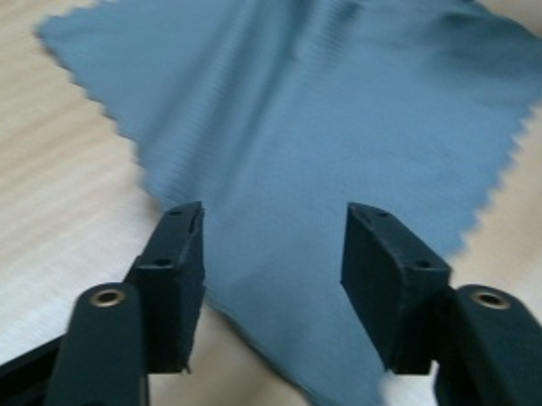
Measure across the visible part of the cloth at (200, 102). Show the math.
Physical size ~ 22.4 cm
Endpoints: (45, 19), (461, 242)
Apparent size = sqrt((461 - 45)**2 + (242 - 19)**2) = 472 px
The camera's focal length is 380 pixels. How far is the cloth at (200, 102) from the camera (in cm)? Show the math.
Distance = focal length * physical size / apparent size = 380 * 22.4 / 472 = 18.0 cm
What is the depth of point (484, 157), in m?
0.167
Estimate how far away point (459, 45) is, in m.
0.209
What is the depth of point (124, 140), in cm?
16.0
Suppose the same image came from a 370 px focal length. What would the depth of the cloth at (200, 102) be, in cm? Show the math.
Distance = focal length * physical size / apparent size = 370 * 22.4 / 472 = 17.6 cm
